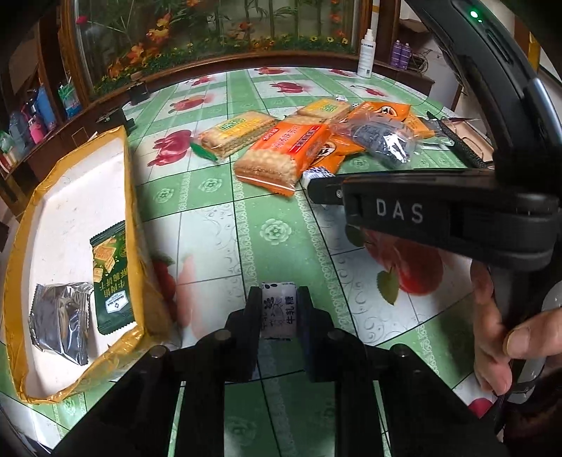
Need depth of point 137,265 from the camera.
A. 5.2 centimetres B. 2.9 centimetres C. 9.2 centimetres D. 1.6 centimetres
C.

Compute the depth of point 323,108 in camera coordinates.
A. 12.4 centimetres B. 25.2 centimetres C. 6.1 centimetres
B.

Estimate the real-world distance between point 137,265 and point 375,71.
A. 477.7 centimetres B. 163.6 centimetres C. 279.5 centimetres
B.

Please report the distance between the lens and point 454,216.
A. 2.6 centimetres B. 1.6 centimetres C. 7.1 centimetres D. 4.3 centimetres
D.

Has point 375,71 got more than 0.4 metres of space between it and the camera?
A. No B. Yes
B.

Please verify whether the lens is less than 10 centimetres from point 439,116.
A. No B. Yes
A.

